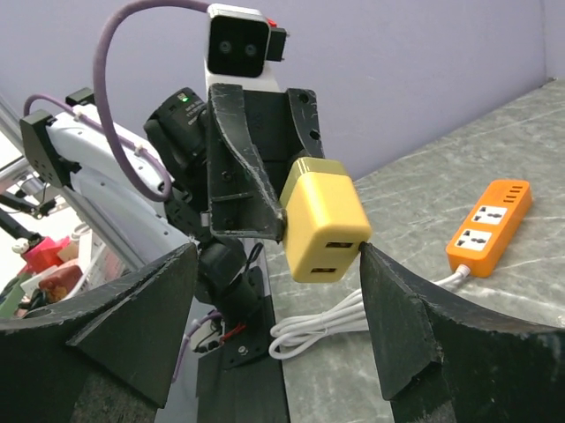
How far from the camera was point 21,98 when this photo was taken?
61.3 centimetres

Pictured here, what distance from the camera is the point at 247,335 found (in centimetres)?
50.2

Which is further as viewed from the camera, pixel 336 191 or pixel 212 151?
pixel 212 151

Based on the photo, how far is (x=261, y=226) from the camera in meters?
0.186

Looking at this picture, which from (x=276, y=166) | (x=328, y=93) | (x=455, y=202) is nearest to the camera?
(x=276, y=166)

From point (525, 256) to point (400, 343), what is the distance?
0.406 metres

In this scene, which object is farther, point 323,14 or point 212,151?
point 323,14

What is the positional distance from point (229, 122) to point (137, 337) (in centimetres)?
14.8

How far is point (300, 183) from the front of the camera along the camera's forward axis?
0.154 metres

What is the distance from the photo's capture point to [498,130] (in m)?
0.657

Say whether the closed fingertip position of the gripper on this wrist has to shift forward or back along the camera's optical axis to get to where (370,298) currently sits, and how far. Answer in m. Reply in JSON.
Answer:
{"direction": "back", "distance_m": 0.018}

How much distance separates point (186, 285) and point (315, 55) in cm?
63.9

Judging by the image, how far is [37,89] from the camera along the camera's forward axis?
0.610 m

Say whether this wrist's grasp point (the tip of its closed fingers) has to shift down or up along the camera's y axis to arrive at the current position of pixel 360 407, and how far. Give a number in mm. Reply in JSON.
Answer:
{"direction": "down", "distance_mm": 187}

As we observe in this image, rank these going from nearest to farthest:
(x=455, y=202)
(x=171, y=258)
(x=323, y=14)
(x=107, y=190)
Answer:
(x=171, y=258) → (x=107, y=190) → (x=455, y=202) → (x=323, y=14)

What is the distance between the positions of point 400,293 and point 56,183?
507 mm

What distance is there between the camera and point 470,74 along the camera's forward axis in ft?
2.423

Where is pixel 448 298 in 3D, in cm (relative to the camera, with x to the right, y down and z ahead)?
(4.1, 2.3, 8.9)

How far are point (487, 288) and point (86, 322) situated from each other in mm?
432

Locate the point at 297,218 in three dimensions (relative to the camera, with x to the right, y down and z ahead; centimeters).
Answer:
(0.4, 0.4, 15.2)

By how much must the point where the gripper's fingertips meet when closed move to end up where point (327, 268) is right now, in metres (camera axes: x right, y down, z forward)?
(0.022, 0.007, 0.003)

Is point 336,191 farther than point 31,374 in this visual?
Yes

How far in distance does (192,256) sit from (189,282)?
0.011m

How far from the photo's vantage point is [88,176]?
45.6 cm

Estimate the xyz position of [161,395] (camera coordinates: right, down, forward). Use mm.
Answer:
(-42, 61, 113)

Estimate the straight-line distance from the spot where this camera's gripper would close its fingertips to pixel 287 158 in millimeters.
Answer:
87

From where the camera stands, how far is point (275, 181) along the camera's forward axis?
204 mm
